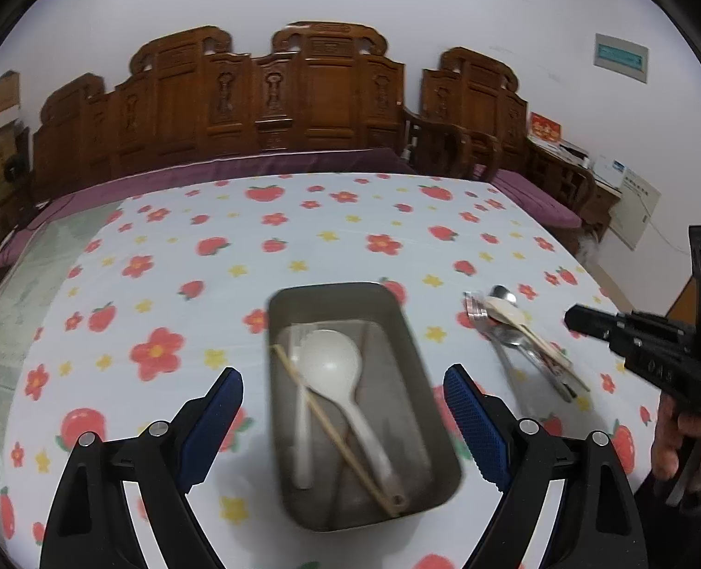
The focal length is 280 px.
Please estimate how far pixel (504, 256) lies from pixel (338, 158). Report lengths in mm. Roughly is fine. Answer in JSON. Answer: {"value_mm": 840}
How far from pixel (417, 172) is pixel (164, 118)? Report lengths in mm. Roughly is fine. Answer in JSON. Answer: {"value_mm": 1150}
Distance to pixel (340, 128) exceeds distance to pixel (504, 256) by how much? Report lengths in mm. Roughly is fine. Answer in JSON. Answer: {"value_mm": 689}
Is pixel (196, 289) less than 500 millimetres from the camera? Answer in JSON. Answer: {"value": true}
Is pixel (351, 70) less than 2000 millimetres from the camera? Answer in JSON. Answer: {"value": true}
